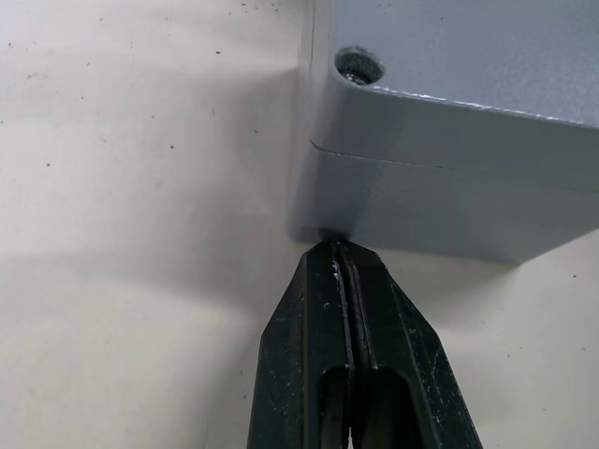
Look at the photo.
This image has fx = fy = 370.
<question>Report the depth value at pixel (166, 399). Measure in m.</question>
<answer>0.08 m.</answer>
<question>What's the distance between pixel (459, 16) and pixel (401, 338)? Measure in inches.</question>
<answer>2 in.</answer>
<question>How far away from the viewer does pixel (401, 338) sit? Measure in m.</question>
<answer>0.06 m.</answer>
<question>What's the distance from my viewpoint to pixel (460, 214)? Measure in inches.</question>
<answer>3 in.</answer>
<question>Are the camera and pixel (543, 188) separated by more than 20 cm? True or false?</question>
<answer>False.</answer>
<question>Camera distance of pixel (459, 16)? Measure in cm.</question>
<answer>6 cm.</answer>
